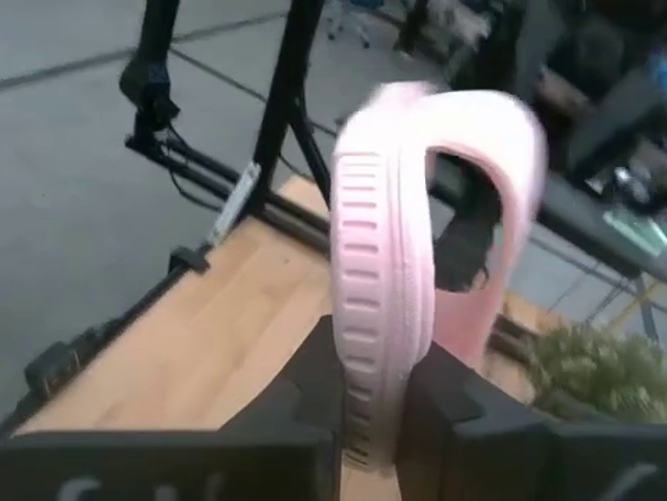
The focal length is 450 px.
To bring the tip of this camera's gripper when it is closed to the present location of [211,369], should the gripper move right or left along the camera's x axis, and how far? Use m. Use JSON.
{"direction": "left", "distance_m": 0.168}

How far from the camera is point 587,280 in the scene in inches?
100.18

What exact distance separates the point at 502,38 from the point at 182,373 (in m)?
0.514

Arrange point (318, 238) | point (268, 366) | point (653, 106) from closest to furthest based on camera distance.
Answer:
point (653, 106) → point (268, 366) → point (318, 238)

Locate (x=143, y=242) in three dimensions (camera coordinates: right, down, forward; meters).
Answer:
(-0.792, -0.031, 1.859)

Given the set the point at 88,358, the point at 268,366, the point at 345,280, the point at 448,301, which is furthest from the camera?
the point at 268,366

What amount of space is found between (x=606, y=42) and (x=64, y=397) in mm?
588

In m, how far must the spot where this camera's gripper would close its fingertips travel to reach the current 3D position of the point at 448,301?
0.028

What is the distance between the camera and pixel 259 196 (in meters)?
0.815

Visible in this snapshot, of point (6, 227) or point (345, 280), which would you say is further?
point (6, 227)

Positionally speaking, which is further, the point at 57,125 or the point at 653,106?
the point at 57,125

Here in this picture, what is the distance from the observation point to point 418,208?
87mm

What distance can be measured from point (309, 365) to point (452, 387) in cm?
2.4

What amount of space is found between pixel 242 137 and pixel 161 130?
1.987 meters

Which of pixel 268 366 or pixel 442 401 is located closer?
pixel 442 401

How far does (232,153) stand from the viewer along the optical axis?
2.606m

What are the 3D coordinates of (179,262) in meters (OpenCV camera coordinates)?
(-0.241, 0.019, 0.702)

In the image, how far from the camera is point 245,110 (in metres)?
3.021

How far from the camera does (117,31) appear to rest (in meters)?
3.181

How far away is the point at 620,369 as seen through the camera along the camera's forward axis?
1.778ft

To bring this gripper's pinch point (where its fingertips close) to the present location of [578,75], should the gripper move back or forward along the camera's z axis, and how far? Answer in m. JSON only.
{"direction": "forward", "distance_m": 0.124}

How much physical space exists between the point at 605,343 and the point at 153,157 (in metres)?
0.803

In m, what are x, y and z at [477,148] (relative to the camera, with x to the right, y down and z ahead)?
(0.033, -0.023, 0.105)

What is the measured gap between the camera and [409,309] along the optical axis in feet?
0.276

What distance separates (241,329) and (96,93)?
246.5cm

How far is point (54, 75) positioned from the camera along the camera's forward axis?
252.4 cm

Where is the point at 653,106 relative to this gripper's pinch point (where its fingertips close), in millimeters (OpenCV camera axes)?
(151, -90, 117)
